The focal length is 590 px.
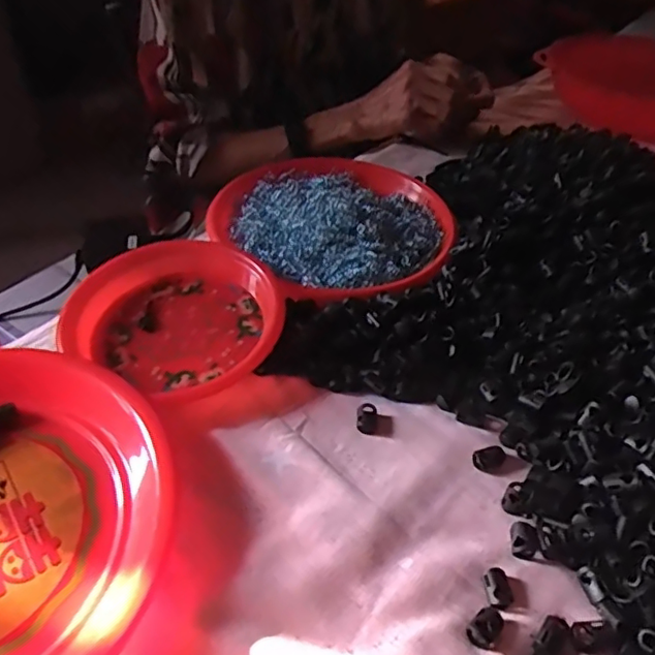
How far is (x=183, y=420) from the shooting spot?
0.397m

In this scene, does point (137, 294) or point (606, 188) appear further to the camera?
point (606, 188)

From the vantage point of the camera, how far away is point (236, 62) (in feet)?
2.388

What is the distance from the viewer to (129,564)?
32.0cm

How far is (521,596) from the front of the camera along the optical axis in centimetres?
32.6

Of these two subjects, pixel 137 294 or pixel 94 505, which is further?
pixel 137 294

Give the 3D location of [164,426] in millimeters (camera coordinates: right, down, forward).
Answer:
(-107, 65, 388)

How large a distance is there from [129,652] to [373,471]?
0.570ft

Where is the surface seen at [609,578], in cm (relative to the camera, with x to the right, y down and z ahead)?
(15.8, 14.0, 32.7)

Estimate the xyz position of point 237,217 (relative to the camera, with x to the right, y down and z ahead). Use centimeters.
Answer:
(-8.3, -10.1, 55.1)

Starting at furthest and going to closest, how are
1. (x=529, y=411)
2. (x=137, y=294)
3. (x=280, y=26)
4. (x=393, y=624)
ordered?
(x=280, y=26), (x=137, y=294), (x=529, y=411), (x=393, y=624)

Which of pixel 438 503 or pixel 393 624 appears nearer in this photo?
pixel 393 624

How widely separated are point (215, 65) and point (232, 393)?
0.467 metres

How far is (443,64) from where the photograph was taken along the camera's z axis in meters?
0.720

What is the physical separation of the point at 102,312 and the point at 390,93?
0.416 meters

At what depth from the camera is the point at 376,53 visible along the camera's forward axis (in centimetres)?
86.3

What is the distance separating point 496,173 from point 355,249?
201 millimetres

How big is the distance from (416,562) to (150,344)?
24.7 cm

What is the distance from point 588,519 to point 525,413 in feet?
0.263

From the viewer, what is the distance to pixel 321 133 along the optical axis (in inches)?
28.65

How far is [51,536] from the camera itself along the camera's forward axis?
13.13 inches

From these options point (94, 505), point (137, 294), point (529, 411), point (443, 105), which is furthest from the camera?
point (443, 105)

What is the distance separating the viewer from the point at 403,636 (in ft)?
1.004
